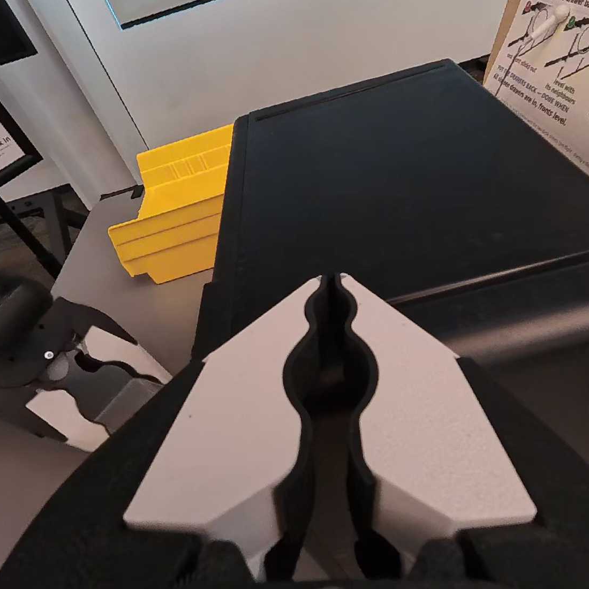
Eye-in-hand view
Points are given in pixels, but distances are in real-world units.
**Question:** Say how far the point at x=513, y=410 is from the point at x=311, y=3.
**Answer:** Around 299.6cm.

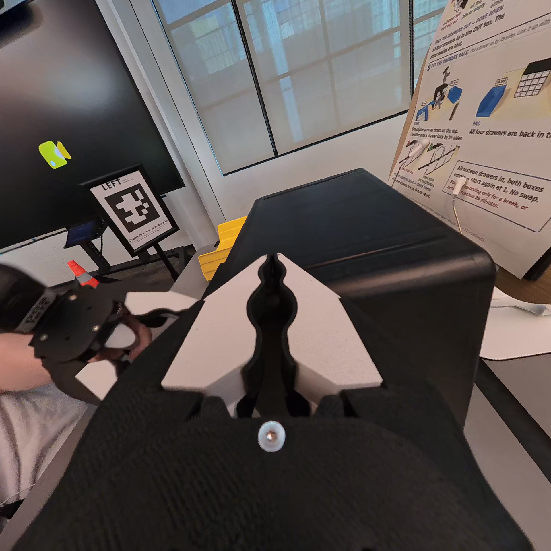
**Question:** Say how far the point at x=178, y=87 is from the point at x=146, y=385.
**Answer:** Around 323.1cm.

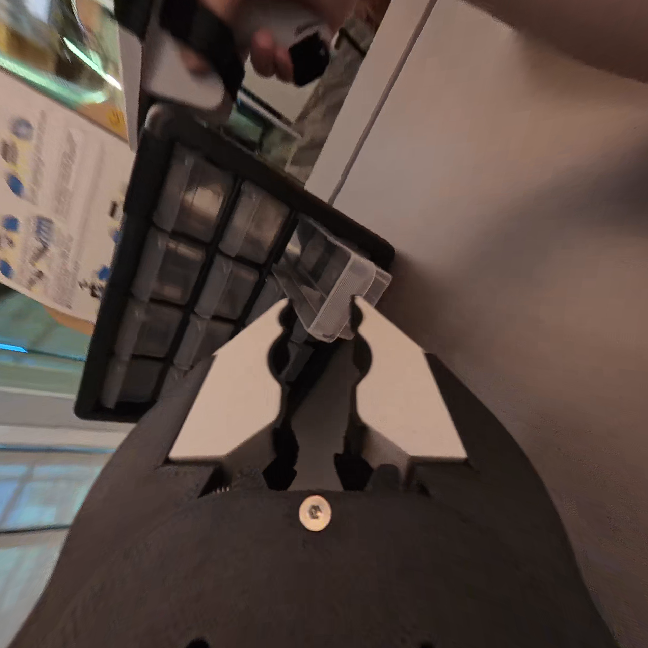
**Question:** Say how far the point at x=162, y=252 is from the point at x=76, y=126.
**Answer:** Around 33.0cm.

